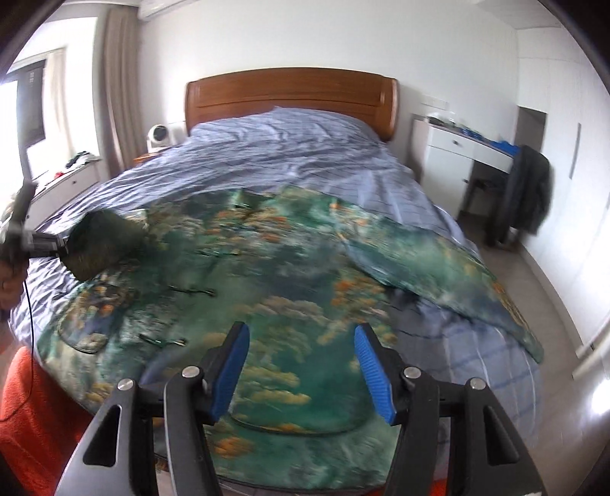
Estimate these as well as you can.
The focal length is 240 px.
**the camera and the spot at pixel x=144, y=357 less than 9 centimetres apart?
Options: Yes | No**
No

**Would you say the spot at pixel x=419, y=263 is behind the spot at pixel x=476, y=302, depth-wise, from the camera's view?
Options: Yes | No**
Yes

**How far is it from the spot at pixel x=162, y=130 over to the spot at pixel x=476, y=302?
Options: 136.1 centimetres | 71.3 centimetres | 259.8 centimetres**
259.8 centimetres

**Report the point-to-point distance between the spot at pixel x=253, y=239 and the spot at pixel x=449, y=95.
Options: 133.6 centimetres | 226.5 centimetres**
226.5 centimetres

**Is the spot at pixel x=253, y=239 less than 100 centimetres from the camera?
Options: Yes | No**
Yes

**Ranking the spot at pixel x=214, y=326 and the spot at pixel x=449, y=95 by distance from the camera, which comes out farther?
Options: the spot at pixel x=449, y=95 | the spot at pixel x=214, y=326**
the spot at pixel x=449, y=95

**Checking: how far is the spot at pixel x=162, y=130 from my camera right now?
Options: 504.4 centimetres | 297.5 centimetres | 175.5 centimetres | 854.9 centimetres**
175.5 centimetres

